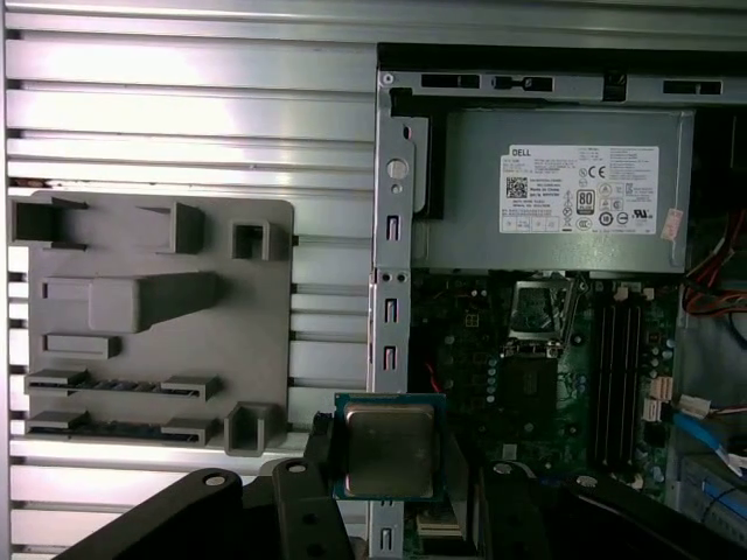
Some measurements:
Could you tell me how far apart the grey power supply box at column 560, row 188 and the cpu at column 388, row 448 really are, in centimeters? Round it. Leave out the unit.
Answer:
15
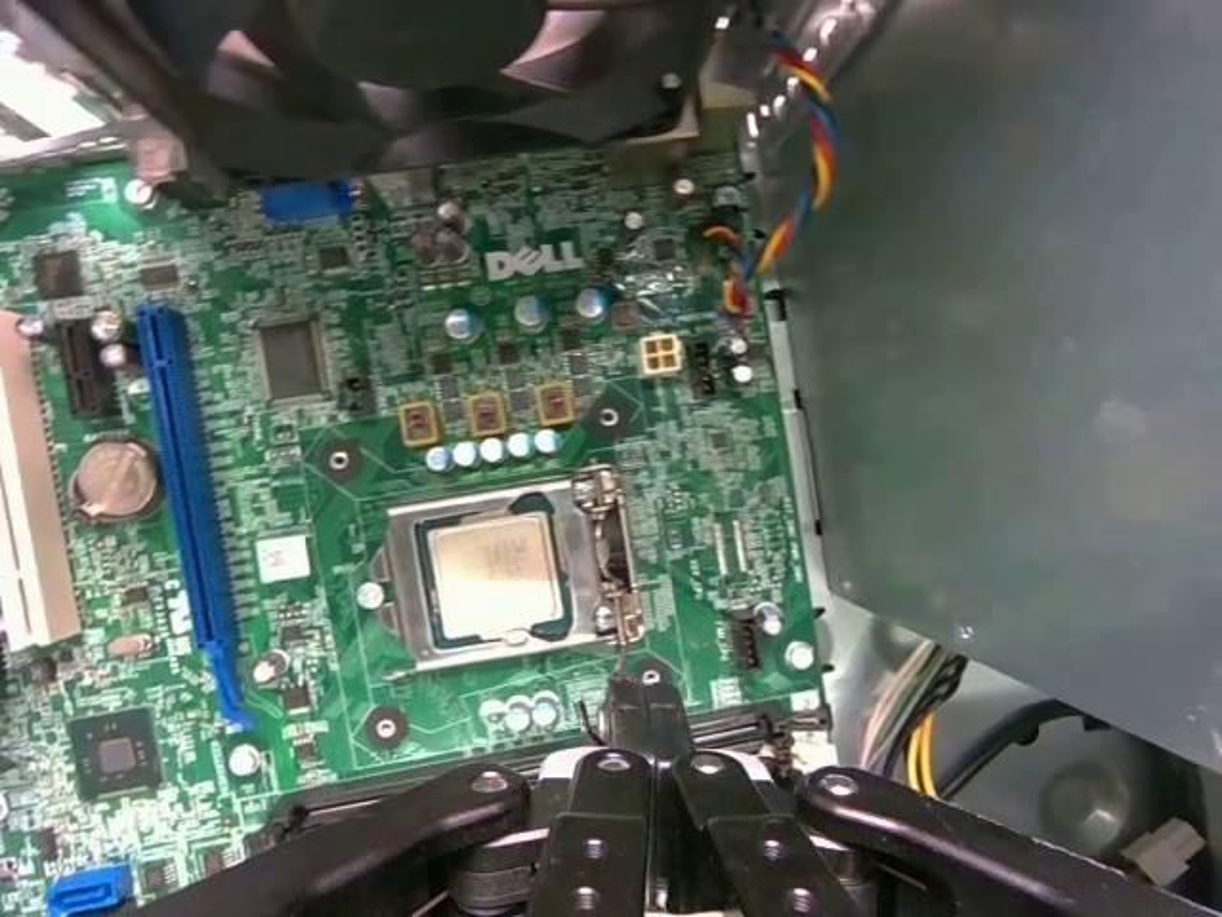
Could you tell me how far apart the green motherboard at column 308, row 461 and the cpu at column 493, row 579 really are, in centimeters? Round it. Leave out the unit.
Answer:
6
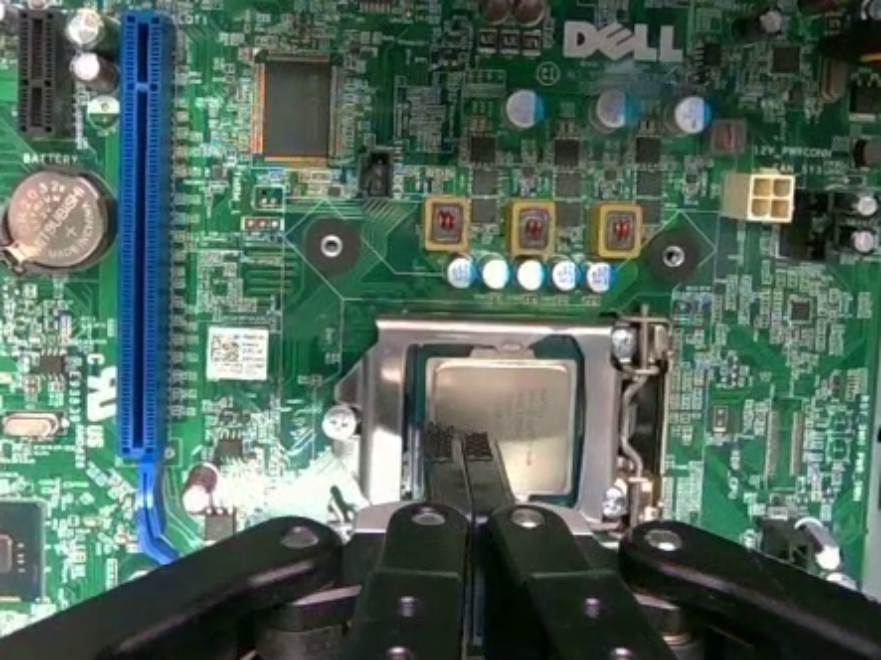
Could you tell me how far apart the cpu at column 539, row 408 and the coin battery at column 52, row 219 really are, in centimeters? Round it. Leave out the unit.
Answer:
11
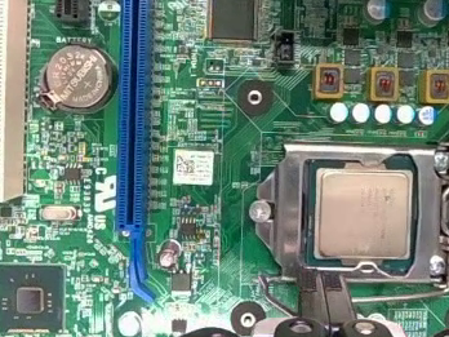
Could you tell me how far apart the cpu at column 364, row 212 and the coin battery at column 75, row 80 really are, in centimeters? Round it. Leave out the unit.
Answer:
10
